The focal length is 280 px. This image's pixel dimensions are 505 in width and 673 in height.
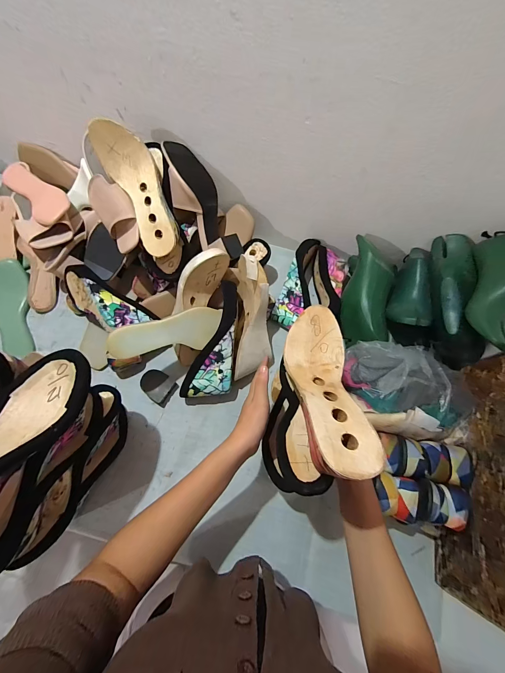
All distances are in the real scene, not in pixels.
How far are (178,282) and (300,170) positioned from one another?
0.32 meters

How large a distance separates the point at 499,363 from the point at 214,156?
62.8 cm

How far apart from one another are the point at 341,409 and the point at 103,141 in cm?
55.6

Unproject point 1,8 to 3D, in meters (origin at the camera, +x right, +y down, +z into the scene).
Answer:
(-0.379, -0.495, 0.423)

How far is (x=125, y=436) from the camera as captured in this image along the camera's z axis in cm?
52.3

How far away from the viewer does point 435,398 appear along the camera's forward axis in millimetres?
463

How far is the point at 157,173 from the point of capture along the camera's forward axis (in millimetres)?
481

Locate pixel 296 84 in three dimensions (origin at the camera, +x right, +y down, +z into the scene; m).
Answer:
(0.065, -0.373, 0.414)

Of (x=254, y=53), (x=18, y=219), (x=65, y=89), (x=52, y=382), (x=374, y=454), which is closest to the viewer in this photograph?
(x=374, y=454)

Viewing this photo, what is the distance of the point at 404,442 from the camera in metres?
0.46

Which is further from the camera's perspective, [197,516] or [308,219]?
[308,219]

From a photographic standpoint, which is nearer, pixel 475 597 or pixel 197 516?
pixel 197 516

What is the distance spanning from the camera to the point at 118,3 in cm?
38.1

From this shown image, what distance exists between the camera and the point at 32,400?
32.8 centimetres

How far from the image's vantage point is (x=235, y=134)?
499 mm

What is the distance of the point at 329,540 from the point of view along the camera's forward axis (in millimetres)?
483

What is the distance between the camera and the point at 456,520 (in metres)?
0.43

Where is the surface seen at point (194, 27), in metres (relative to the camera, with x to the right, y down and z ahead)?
(-0.079, -0.421, 0.382)

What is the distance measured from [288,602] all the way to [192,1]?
2.413 ft

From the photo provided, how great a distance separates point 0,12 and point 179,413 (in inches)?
27.29

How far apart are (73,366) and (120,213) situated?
0.30m

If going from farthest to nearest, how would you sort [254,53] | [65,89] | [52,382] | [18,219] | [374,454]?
[18,219], [65,89], [254,53], [52,382], [374,454]
